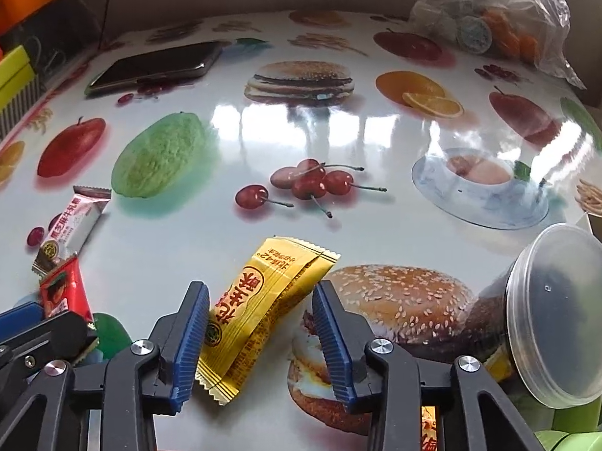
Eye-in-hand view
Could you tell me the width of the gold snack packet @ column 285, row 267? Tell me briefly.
The gold snack packet @ column 285, row 267: about 1.0 inches.

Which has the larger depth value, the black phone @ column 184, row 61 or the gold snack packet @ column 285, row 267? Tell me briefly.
Looks like the black phone.

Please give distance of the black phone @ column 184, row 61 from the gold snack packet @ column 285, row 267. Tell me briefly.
That's roughly 10.3 inches.

